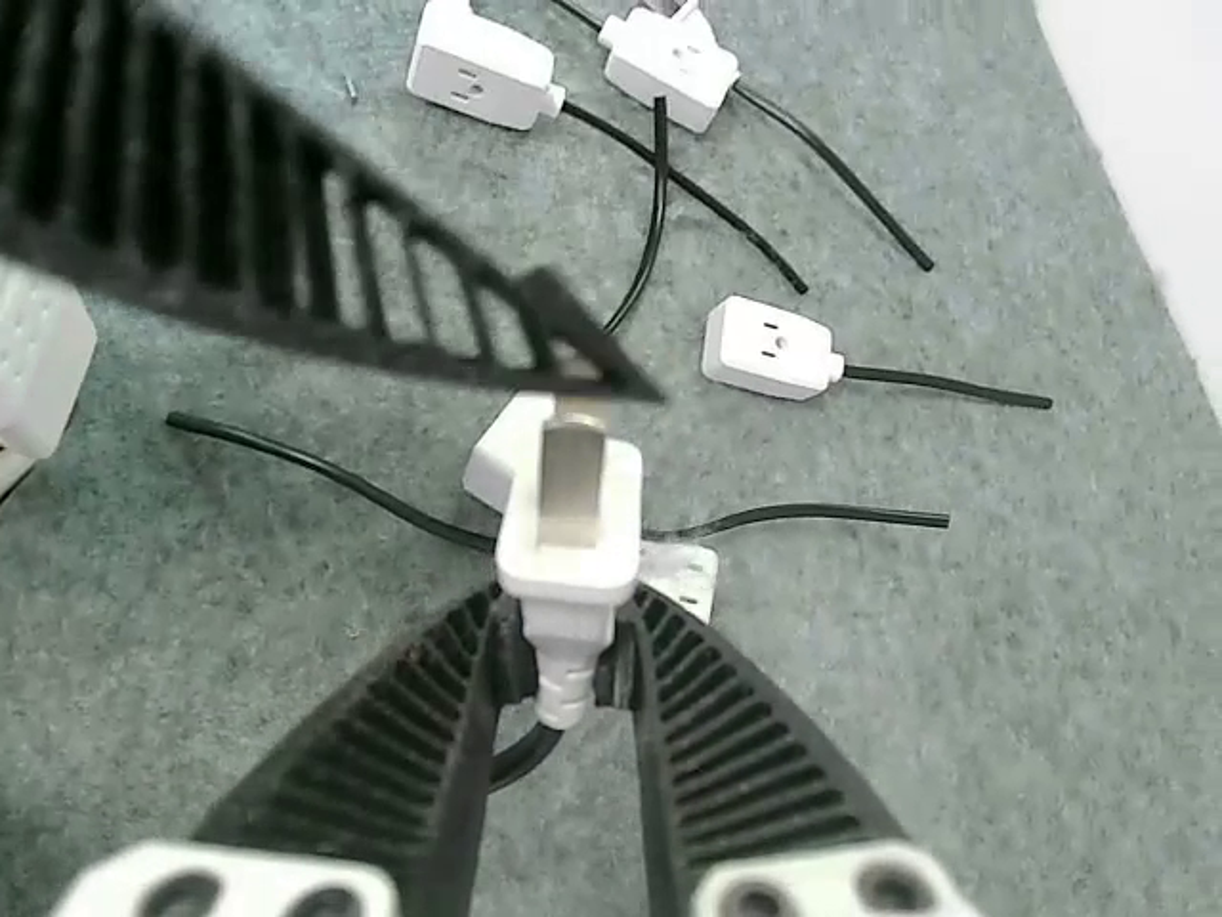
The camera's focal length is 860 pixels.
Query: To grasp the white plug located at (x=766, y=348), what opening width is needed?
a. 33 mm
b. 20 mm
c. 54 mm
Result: a.
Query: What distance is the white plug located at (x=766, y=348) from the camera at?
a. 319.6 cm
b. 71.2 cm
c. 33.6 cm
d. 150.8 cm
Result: c.
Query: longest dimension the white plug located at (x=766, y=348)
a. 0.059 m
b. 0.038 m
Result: a.
